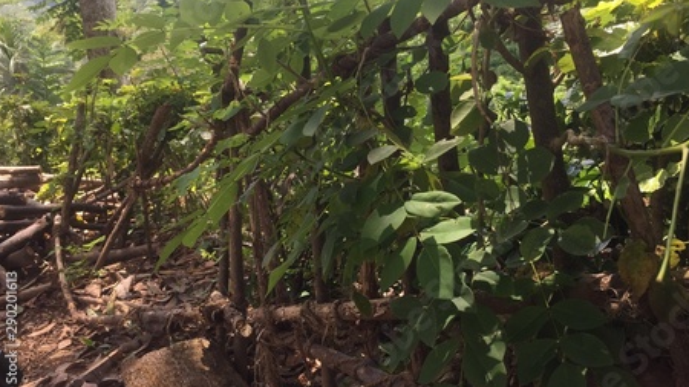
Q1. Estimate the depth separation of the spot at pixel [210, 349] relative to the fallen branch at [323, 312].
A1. Roughly 0.68 m.

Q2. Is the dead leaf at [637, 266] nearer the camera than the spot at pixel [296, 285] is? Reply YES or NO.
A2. YES.

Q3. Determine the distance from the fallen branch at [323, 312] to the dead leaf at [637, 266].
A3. Roughly 0.94 m.

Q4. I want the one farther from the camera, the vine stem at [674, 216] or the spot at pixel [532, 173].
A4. The spot at pixel [532, 173].

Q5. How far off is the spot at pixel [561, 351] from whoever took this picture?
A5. Roughly 1.57 m.

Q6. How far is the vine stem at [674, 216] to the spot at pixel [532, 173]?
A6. Roughly 0.30 m.

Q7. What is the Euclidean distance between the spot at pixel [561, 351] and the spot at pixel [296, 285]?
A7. Roughly 1.54 m.

